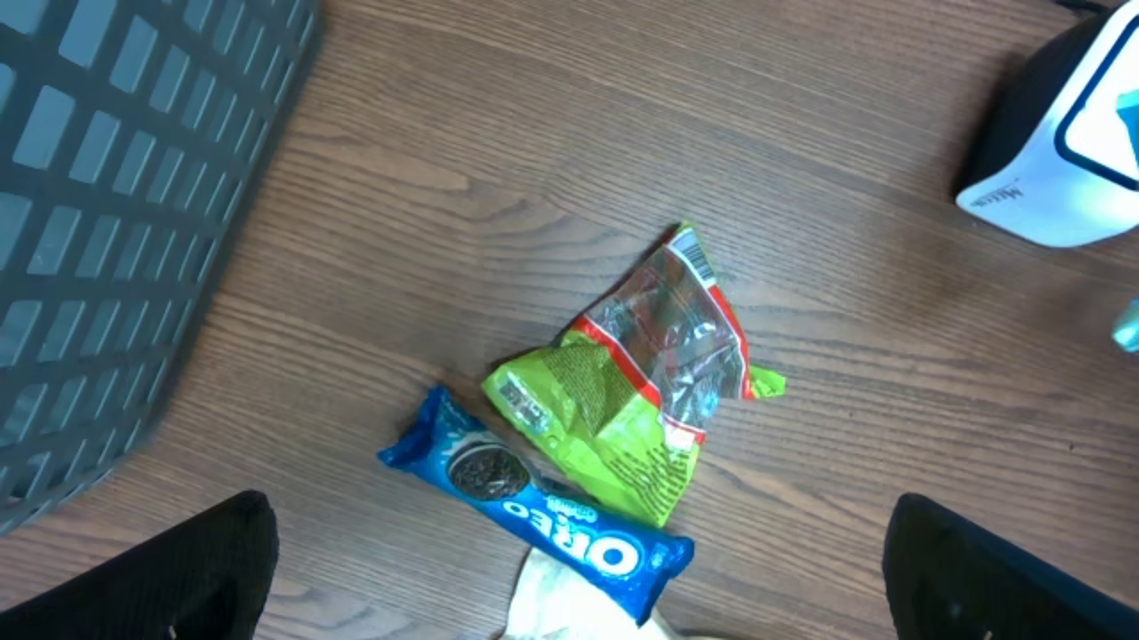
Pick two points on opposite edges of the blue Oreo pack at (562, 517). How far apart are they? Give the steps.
Actual size: about 17.9 cm
Endpoints: (416, 425), (665, 582)
Size in pixels = sqrt((665 - 416)^2 + (582 - 425)^2) = 294 px
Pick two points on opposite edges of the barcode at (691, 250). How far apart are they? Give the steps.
Actual size: about 3.4 cm
Endpoints: (678, 235), (714, 276)
Size in pixels = sqrt((714 - 678)^2 + (276 - 235)^2) = 55 px
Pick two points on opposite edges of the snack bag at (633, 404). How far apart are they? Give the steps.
Actual size: about 13.9 cm
Endpoints: (557, 464), (738, 323)
Size in pixels = sqrt((738 - 557)^2 + (464 - 323)^2) = 229 px
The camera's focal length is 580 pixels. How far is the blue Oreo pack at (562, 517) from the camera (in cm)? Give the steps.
Distance from the camera = focal length * actual size / size in pixels = 580 * 17.9 / 294 = 35.3 cm
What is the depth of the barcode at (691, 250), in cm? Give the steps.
Distance from the camera = focal length * actual size / size in pixels = 580 * 3.4 / 55 = 35.9 cm
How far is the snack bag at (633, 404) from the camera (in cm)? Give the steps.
Distance from the camera = focal length * actual size / size in pixels = 580 * 13.9 / 229 = 35.2 cm
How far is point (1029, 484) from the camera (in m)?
0.398
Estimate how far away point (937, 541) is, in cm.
7.8
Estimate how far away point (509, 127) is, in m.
0.378
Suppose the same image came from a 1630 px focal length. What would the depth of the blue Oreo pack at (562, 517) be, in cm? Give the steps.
Distance from the camera = focal length * actual size / size in pixels = 1630 * 17.9 / 294 = 99.2 cm
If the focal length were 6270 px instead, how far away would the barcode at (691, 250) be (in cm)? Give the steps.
Distance from the camera = focal length * actual size / size in pixels = 6270 * 3.4 / 55 = 387.6 cm
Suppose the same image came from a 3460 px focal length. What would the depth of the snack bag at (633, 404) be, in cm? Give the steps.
Distance from the camera = focal length * actual size / size in pixels = 3460 * 13.9 / 229 = 210.0 cm
